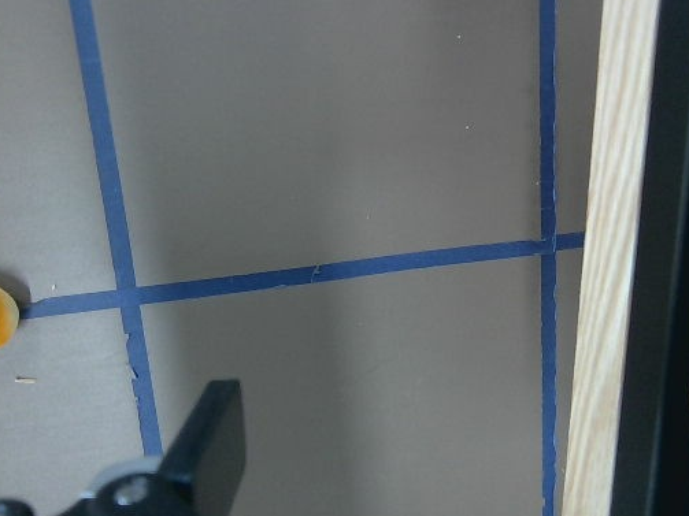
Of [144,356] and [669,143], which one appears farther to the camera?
[144,356]

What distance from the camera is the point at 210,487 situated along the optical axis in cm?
12.1

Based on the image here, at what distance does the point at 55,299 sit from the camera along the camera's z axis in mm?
344

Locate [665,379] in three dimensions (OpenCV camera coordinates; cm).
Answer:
(5.7, 2.2, 11.1)

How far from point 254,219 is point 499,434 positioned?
205mm

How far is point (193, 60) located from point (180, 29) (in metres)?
0.02

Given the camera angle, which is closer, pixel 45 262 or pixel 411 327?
pixel 45 262

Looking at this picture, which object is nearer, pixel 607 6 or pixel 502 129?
pixel 607 6

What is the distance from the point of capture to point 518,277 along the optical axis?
379 millimetres

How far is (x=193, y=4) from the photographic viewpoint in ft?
1.04

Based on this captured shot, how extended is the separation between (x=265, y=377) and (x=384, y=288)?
3.34 inches

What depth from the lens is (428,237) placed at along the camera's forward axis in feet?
1.20

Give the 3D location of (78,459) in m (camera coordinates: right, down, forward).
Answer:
(-0.147, 0.111, 0.368)

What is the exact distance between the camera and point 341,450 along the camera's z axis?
1.281ft

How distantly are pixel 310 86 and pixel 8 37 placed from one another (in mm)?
144

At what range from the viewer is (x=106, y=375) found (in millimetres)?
358

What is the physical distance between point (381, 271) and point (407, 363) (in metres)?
0.06

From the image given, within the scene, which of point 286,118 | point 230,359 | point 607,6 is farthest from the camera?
point 230,359

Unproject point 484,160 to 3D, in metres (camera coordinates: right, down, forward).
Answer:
(0.079, -0.055, 0.358)

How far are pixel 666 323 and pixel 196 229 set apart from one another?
273 millimetres

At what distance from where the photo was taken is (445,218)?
1.192 ft

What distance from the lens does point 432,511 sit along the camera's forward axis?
41.1 cm

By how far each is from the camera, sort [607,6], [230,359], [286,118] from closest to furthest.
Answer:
1. [607,6]
2. [286,118]
3. [230,359]
